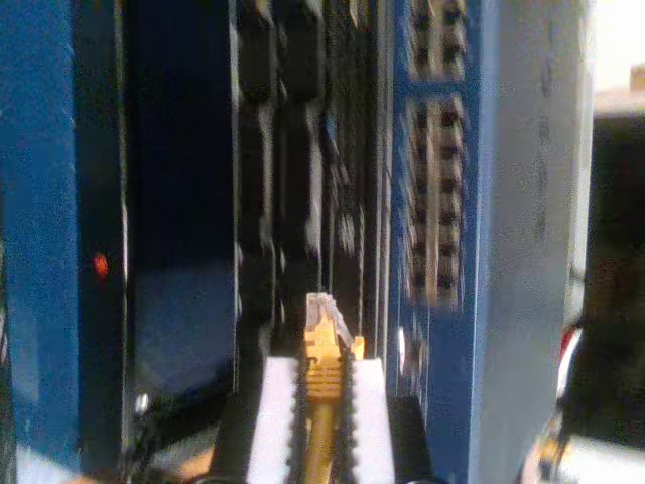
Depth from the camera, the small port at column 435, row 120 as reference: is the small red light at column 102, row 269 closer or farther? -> Farther
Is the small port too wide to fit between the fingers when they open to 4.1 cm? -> No
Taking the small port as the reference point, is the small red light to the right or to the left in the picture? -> Left
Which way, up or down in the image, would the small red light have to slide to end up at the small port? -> Up
